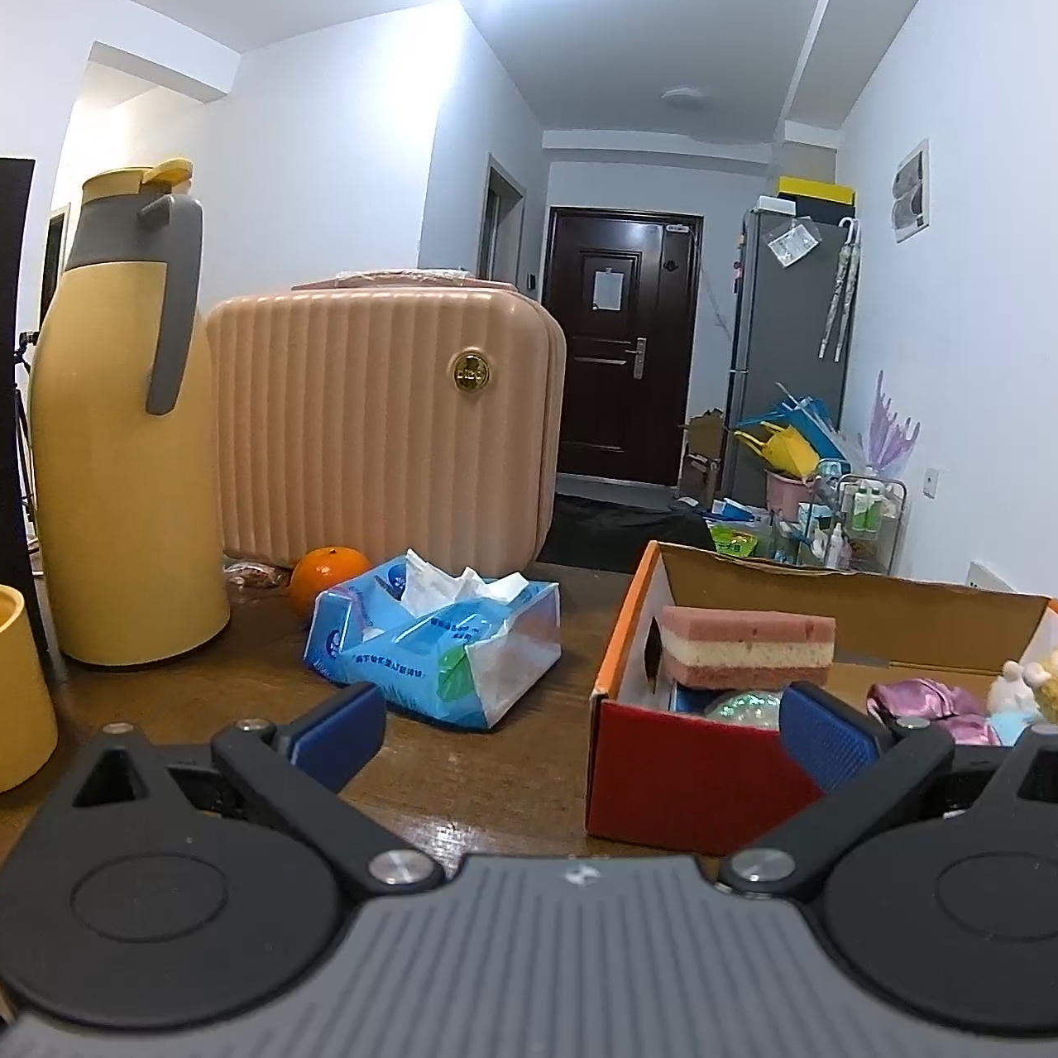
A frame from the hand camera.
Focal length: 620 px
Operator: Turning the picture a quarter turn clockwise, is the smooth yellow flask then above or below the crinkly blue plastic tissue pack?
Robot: above
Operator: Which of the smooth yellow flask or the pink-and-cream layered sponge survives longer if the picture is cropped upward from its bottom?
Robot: the smooth yellow flask
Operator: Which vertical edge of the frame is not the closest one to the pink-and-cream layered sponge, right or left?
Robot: left
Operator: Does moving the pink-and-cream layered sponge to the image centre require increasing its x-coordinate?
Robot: no
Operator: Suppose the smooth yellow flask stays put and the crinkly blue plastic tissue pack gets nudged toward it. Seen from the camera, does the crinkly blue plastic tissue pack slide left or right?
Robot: left
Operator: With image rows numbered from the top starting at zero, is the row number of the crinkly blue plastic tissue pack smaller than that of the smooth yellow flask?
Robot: no
